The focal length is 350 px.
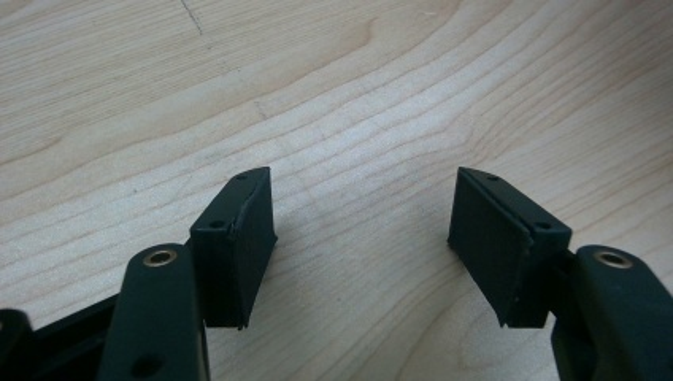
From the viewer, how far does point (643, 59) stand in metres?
0.146

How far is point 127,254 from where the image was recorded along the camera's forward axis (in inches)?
4.15

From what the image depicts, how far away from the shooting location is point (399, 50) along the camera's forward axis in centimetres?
14.8

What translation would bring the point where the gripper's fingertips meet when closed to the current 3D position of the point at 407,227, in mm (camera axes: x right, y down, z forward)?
(13, 10, -2)

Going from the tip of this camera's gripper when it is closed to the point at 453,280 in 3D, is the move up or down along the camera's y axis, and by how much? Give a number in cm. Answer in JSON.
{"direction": "down", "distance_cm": 2.5}

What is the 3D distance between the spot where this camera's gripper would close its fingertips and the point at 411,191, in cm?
1.6

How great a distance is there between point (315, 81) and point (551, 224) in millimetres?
102

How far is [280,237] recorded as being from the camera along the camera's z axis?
0.108 metres

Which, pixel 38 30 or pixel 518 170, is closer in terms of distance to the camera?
pixel 518 170

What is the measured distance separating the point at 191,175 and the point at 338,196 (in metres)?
0.052

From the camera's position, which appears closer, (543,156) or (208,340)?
(208,340)

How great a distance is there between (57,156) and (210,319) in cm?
9.7

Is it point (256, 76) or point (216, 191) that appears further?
point (256, 76)

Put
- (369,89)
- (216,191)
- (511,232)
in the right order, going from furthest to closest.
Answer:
(369,89) → (216,191) → (511,232)

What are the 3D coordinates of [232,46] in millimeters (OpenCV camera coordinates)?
(-45, -63, 149)

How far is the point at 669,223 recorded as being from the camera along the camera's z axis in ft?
0.363

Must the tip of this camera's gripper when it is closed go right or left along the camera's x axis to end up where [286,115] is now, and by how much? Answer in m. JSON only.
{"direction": "left", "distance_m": 0.029}

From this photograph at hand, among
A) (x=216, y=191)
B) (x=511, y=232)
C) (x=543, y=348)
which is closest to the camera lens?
(x=511, y=232)

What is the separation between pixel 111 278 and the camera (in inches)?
4.02

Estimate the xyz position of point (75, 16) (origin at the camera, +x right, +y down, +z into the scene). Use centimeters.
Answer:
(-12.2, -8.1, 15.9)

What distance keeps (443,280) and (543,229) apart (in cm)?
4.2

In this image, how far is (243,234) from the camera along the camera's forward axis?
7.1cm

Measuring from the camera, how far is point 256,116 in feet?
0.430

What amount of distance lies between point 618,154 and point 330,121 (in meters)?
0.105

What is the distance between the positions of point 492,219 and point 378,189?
45mm

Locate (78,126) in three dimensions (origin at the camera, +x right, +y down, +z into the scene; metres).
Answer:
(-0.098, -0.024, 0.129)

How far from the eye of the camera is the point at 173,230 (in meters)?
0.109
